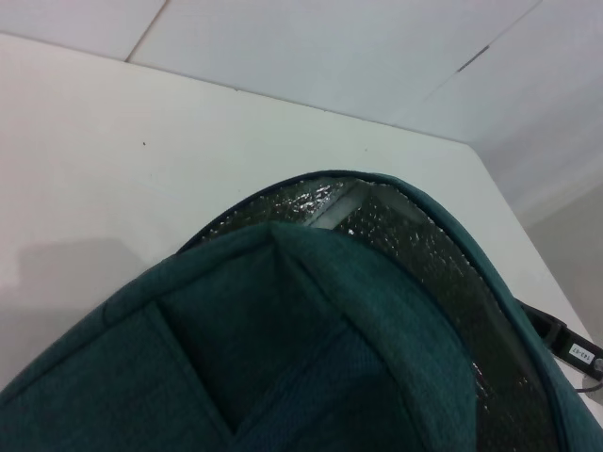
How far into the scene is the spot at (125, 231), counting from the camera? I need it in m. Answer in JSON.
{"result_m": 0.355}
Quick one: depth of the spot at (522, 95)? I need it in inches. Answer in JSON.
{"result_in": 30.6}
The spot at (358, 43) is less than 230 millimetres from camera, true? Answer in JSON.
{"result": false}
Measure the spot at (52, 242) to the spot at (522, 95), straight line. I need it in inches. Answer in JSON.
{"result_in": 26.1}
